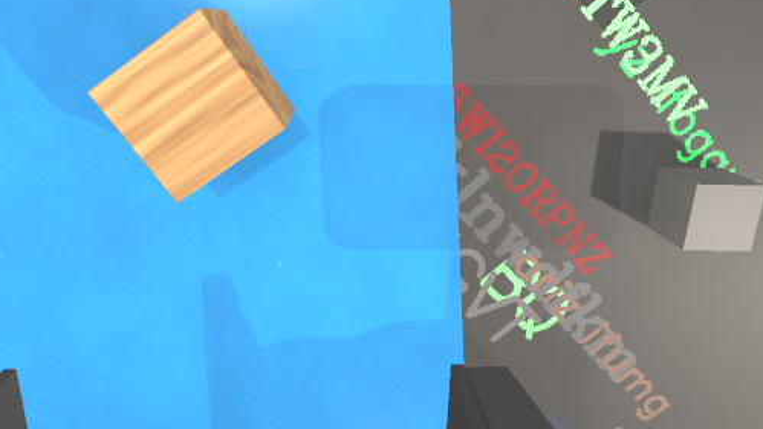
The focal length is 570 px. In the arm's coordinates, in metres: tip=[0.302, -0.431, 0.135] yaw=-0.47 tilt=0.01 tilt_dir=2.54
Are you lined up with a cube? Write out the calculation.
Cube: pixel (194, 101)
Going straight down, the gripper lands at: (290, 201)
Offset right in the image ≈ -0.022 m
Offset up in the image ≈ 0.038 m
Image right, in the arm's axes = (cos(yaw), sin(yaw)) = (cos(-0.47), sin(-0.47)) = (0.892, -0.453)
Image up, in the arm's axes = (-sin(yaw), cos(yaw)) = (0.453, 0.892)
Move = offset right × image right + offset up × image up = -0.022 × (0.892, -0.453) + 0.038 × (0.453, 0.892) = (-0.002, 0.044) m
New position = tip + move = (0.302, -0.431) + (-0.002, 0.044) = (0.300, -0.387) m
Distance to move = √((-0.002)² + 0.044²) = 0.044 m
Lined up (within 0.02 m)? 0.044 ≥ 0.02, so no
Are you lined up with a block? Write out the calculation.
Block: pixel (705, 208)
Going straight down, the gripper lands at: (290, 201)
Offset right in the image ≈ 0.129 m
Offset up in the image ≈ 0.004 m
Image right, in the arm's axes = (cos(yaw), sin(yaw)) = (cos(-0.47), sin(-0.47)) = (0.892, -0.453)
Image up, in the arm's axes = (-sin(yaw), cos(yaw)) = (0.453, 0.892)
Move = offset right × image right + offset up × image up = 0.129 × (0.892, -0.453) + 0.004 × (0.453, 0.892) = (0.117, -0.055) m
New position = tip + move = (0.302, -0.431) + (0.117, -0.055) = (0.419, -0.486) m
Distance to move = √(0.117² + (-0.055)²) = 0.129 m
Lined up (within 0.02 m)? 0.129 ≥ 0.02, so no
